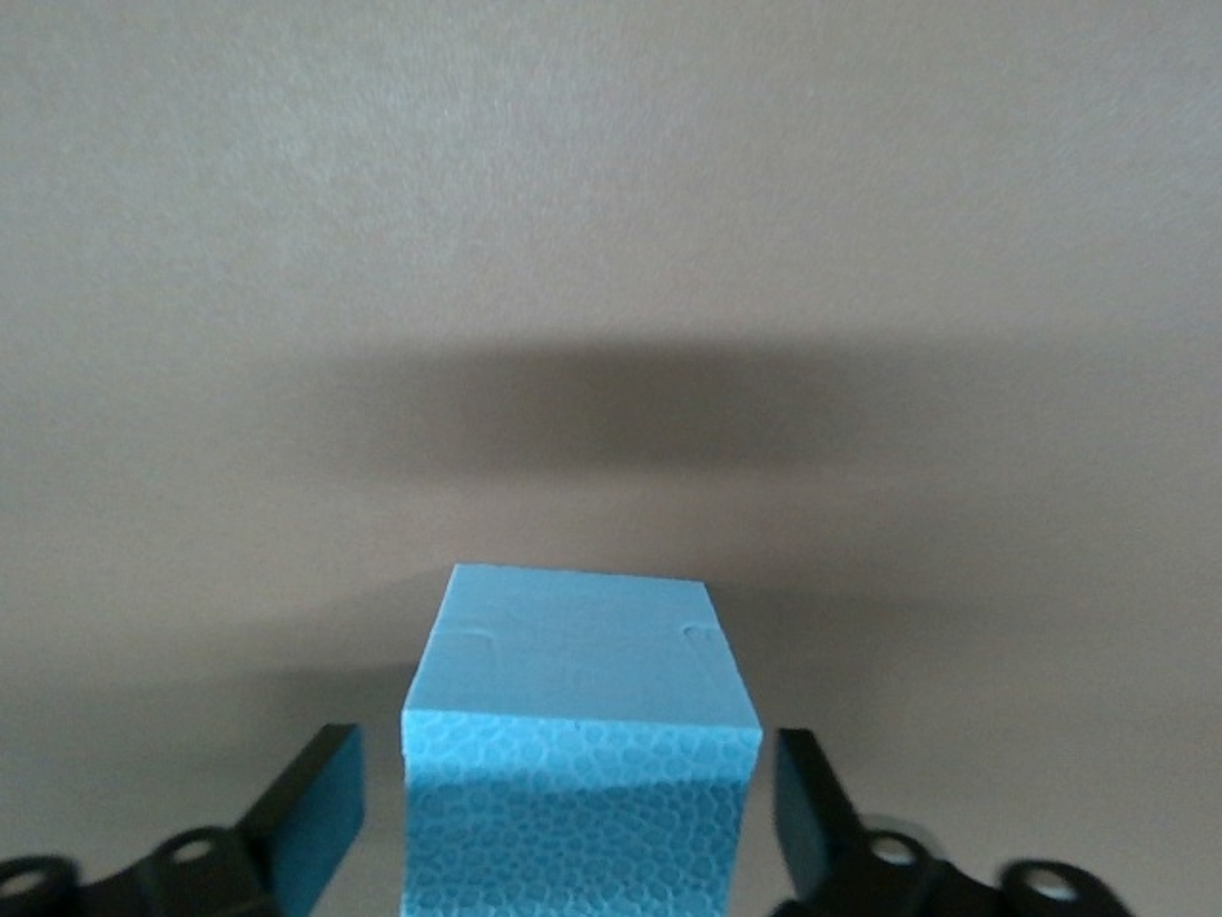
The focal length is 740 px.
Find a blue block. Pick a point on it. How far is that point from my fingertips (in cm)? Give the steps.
Where the fingertips would meet: at (570, 746), depth ~ 16.4 cm
Blue block: at (583, 726), depth ~ 12.3 cm
Forward = object depth - fingertip depth = 12.3 - 16.4 = -4.1 cm
Right of the fingertips ~ 0.5 cm
Down from the fingertips ~ -1.9 cm
Straight-line distance = sqrt(forward**2 + right**2 + down**2) = sqrt((-4.1)**2 + 0.5**2 + (-1.9)**2) = 4.5 cm
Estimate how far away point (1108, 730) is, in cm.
20.5
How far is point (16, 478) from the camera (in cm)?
16.1
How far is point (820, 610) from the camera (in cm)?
18.6
